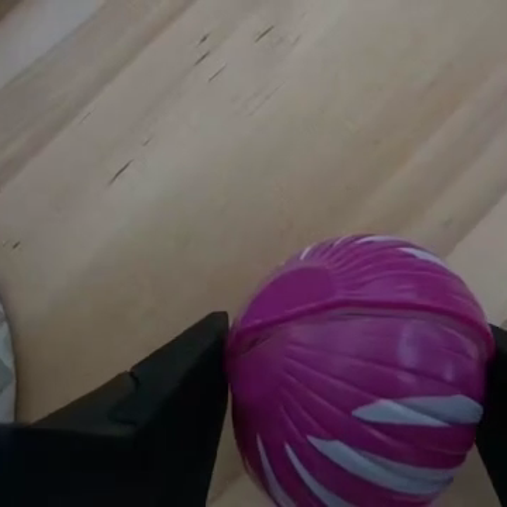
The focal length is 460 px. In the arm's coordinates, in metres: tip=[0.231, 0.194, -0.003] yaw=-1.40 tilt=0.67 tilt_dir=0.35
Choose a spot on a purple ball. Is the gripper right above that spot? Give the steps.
Purple ball: at (359, 344)
Where the gripper would land: (340, 336)
Offset right in the picture ≈ 0.005 m
Offset up in the picture ≈ -0.006 m
Picture right, in the arm's axes = (cos(yaw), sin(yaw)) = (cos(-1.40), sin(-1.40)) = (0.170, -0.985)
Picture up, in the arm's axes = (-sin(yaw), cos(yaw)) = (0.985, 0.170)
Move = offset right × picture right + offset up × picture up = 0.005 × (0.170, -0.985) + (-0.006) × (0.985, 0.170) = (-0.005, -0.006) m
New position = tip + move = (0.231, 0.194) + (-0.005, -0.006) = (0.226, 0.188) m
Length of the move = √((-0.005)² + (-0.006)²) = 0.008 m
Lined up (within 0.02 m)? 0.008 < 0.02, so yes
